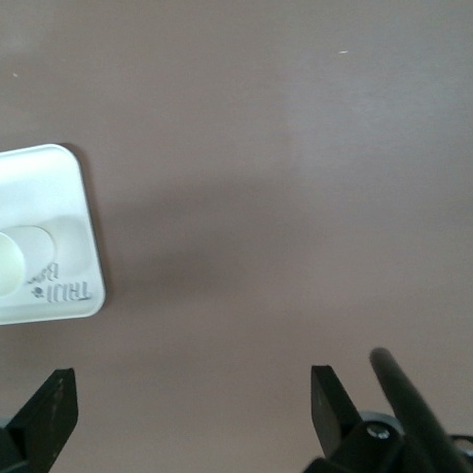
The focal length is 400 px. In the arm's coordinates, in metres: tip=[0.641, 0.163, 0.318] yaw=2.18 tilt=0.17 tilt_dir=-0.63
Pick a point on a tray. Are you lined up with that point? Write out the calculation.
Tray: pixel (42, 185)
Where the gripper would land: (250, 233)
Error right in the picture ≈ -0.257 m
Error up in the picture ≈ 0.056 m
Picture right, in the arm's axes = (cos(yaw), sin(yaw)) = (cos(2.18), sin(2.18)) = (-0.572, 0.820)
Picture up, in the arm's axes = (-sin(yaw), cos(yaw)) = (-0.820, -0.572)
Move = error right · picture right + error up · picture up = -0.257 · (-0.572, 0.820) + 0.056 · (-0.820, -0.572) = (0.101, -0.243) m
Target = tip + move = (0.641, 0.163) + (0.101, -0.243) = (0.742, -0.080) m
Length of the move = √(0.101² + (-0.243)²) = 0.263 m
Lined up (within 0.02 m)? 0.263 ≥ 0.02, so no
